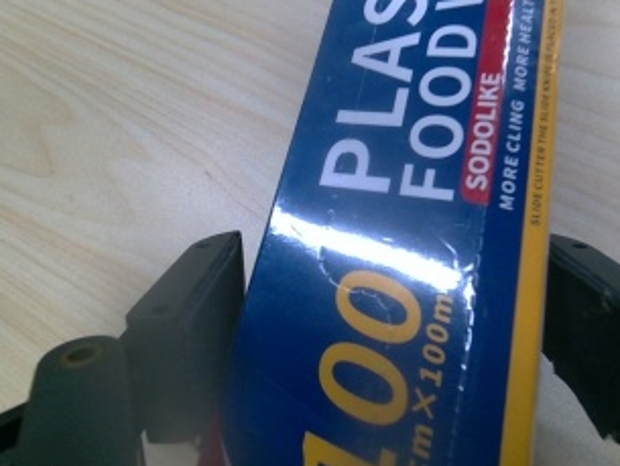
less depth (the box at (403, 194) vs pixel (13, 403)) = The box at (403, 194).
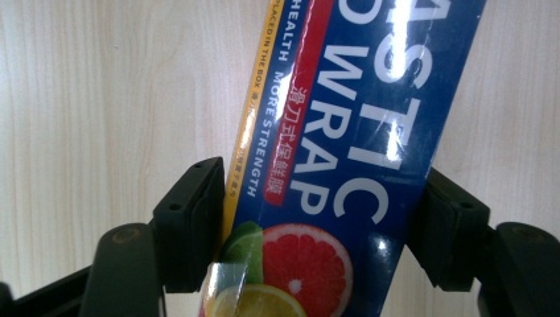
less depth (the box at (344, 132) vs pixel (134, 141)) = The box at (344, 132).
